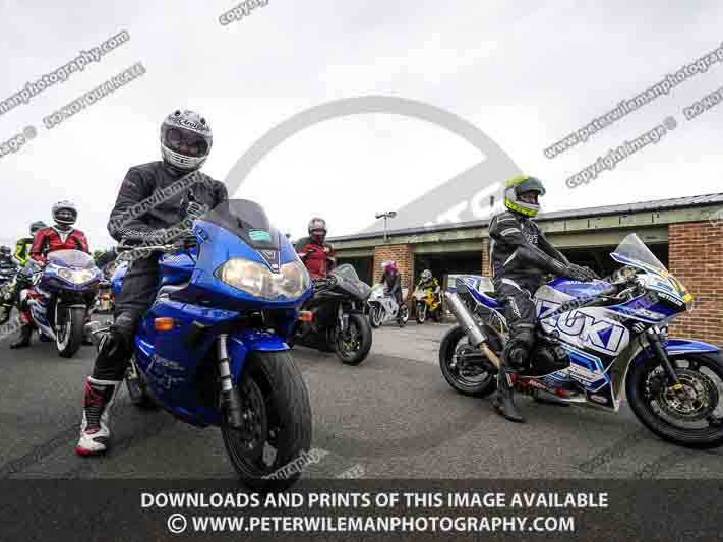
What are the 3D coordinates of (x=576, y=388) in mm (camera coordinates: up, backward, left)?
(-871, -3203, -1584)

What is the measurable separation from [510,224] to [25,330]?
6579mm

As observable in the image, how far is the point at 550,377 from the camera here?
3.31 m

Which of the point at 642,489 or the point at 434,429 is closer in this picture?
the point at 642,489

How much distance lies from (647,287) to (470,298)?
1.48 metres

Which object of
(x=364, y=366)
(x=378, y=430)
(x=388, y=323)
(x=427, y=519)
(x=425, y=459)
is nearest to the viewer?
(x=427, y=519)

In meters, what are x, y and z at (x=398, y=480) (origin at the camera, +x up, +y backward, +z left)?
(-1.02, -2.14, -0.18)

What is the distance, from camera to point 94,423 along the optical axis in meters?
2.53

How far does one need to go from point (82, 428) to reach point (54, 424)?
610 millimetres

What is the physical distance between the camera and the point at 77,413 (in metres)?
3.24

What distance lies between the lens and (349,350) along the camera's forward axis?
558 cm

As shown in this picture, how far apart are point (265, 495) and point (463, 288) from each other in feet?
8.95

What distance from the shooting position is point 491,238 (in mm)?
3885

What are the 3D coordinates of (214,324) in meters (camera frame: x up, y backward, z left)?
(-0.23, -1.94, 0.64)

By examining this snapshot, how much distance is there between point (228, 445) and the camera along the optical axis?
207cm

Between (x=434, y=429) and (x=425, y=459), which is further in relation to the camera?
(x=434, y=429)

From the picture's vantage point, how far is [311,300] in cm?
586

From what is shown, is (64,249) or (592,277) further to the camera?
(64,249)

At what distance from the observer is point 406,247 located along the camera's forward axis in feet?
51.5

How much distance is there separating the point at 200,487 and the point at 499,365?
240cm

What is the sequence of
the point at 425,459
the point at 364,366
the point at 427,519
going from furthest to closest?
the point at 364,366 → the point at 425,459 → the point at 427,519

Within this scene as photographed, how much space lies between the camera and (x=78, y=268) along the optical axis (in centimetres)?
558

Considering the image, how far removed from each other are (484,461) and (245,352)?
57.7 inches
